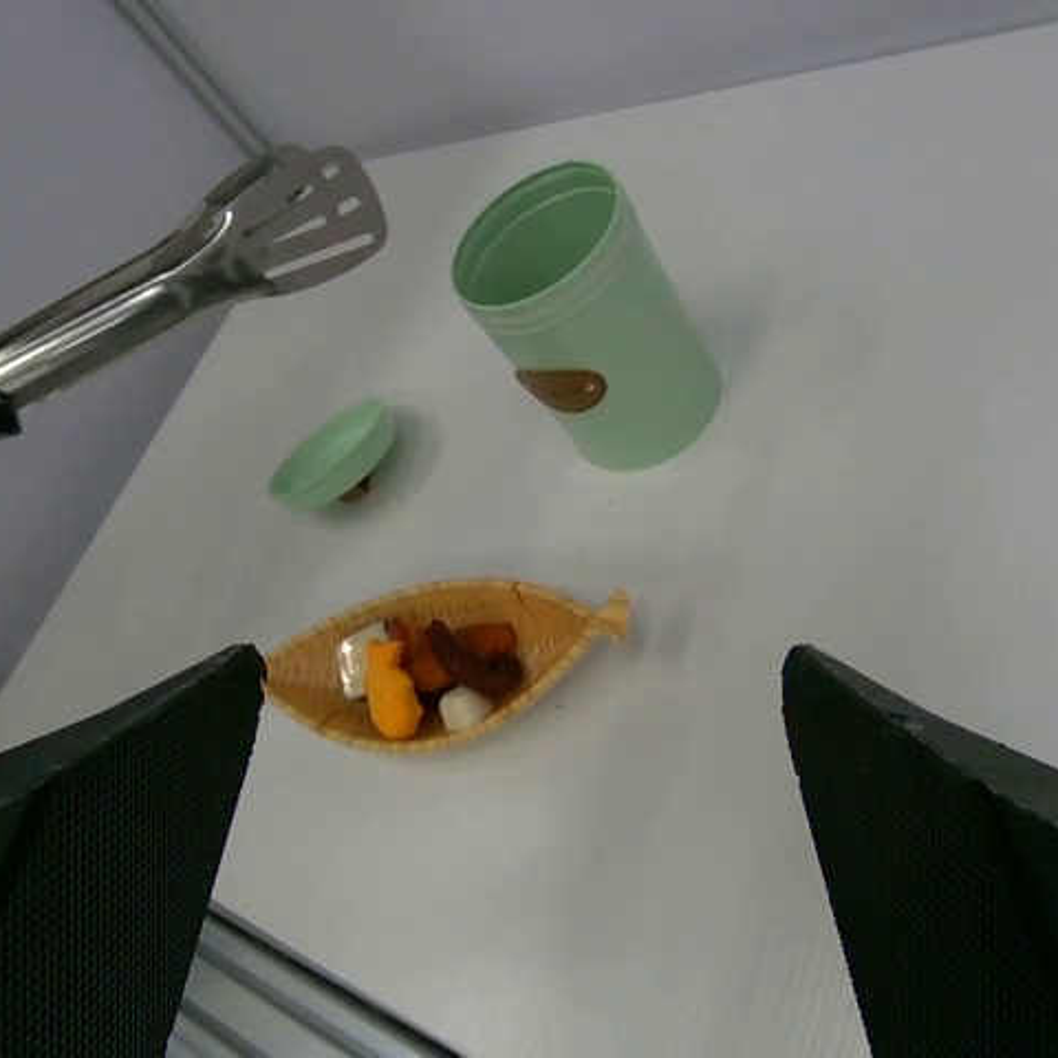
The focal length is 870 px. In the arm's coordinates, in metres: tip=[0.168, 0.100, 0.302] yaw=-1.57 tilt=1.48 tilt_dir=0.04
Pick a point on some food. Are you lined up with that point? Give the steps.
Food: pixel (393, 704)
Spot straight below the gripper: (847, 929)
Offset right in the image ≈ -0.219 m
Offset up in the image ≈ 0.132 m
Image right, in the arm's axes = (cos(yaw), sin(yaw)) = (cos(-1.57), sin(-1.57)) = (0.001, -1.000)
Image up, in the arm's axes = (-sin(yaw), cos(yaw)) = (1.000, 0.001)
Move = offset right * image right + offset up * image up = -0.219 * (0.001, -1.000) + 0.132 * (1.000, 0.001) = (0.132, 0.219) m
New position = tip + move = (0.168, 0.100) + (0.132, 0.219) = (0.300, 0.319) m
Distance to move = sqrt(0.132^2 + 0.219^2) = 0.256 m
Lined up (within 0.02 m)? 0.256 >= 0.02, so no
